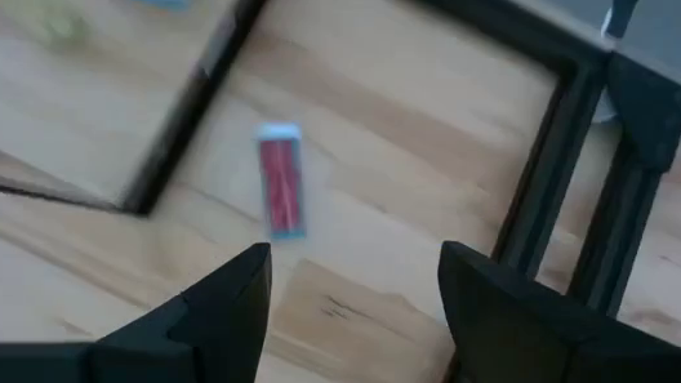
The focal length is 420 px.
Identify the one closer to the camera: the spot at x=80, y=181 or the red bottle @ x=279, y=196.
the spot at x=80, y=181
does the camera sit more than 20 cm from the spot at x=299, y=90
yep
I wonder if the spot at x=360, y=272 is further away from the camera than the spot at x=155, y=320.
yep
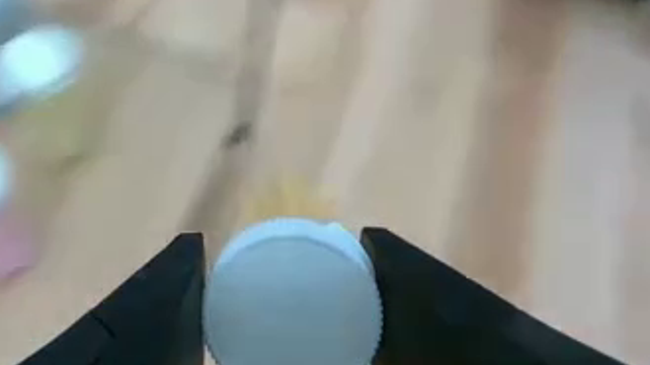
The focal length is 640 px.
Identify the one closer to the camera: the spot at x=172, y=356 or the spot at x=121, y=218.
the spot at x=172, y=356
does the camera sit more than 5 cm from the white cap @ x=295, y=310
yep
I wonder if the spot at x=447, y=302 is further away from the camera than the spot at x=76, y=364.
yep
